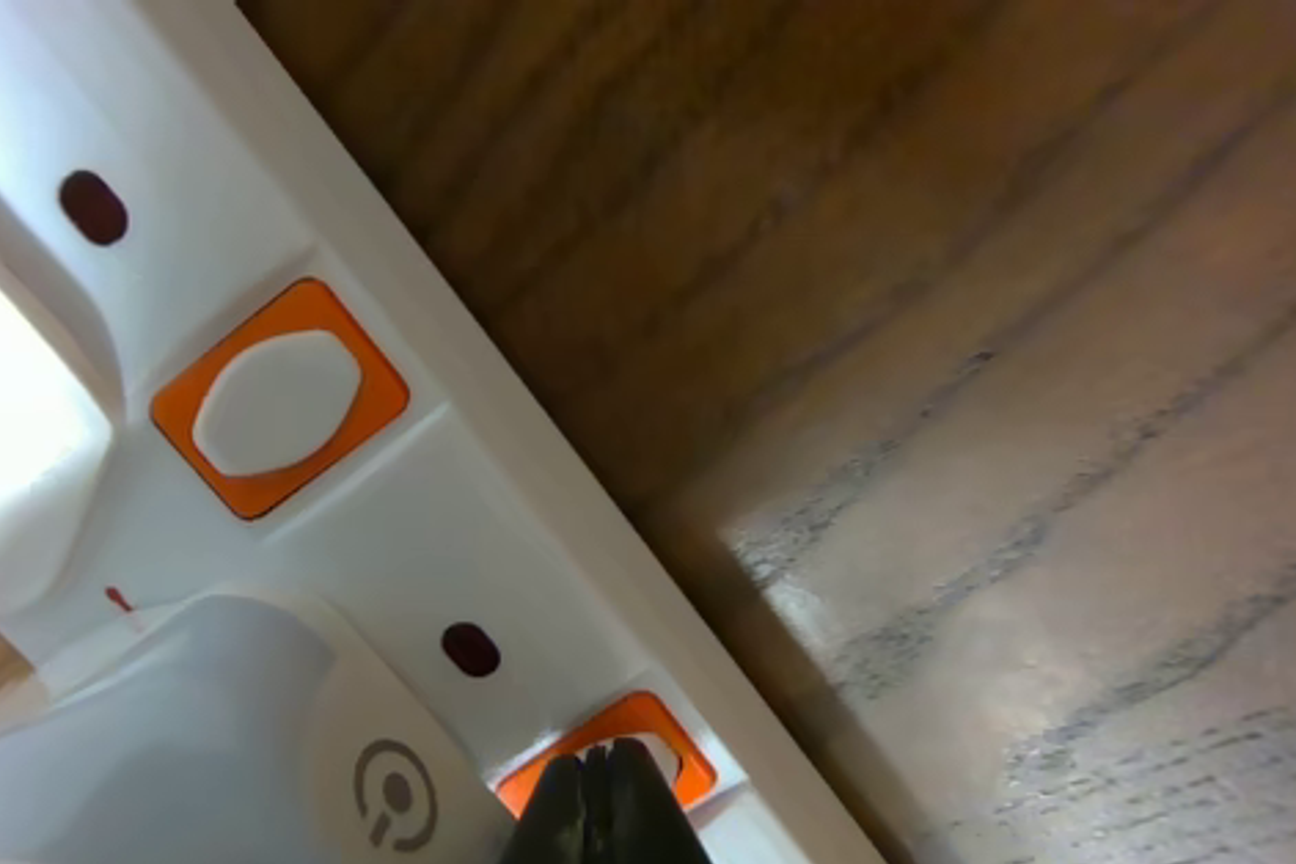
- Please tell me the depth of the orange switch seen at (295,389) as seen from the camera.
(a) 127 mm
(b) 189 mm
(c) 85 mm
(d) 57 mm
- c
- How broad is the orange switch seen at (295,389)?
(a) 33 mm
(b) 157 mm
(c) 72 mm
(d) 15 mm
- d
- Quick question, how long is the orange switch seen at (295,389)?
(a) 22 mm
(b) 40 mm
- a
